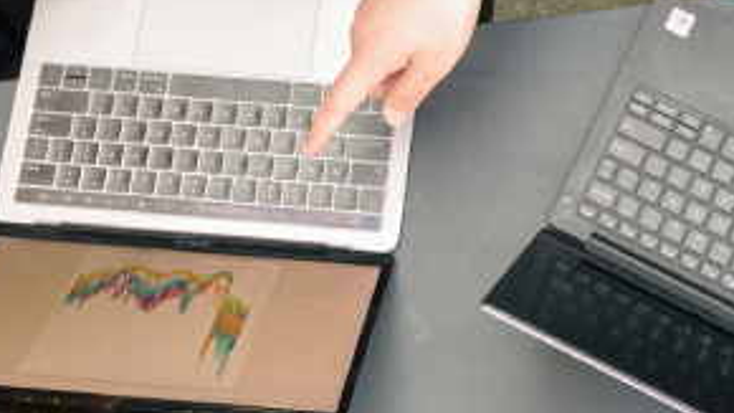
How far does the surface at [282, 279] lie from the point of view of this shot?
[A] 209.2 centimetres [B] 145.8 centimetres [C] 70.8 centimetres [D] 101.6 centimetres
[C]
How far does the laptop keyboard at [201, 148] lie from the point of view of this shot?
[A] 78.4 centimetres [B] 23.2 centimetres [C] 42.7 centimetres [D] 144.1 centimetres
[A]
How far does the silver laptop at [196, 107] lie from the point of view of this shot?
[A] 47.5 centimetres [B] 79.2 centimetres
[B]
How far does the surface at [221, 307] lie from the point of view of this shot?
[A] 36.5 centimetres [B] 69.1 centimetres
[B]
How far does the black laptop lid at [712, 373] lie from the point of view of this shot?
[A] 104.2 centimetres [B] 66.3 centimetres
[B]
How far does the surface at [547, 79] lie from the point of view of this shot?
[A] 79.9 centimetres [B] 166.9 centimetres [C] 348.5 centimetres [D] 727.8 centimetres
[A]
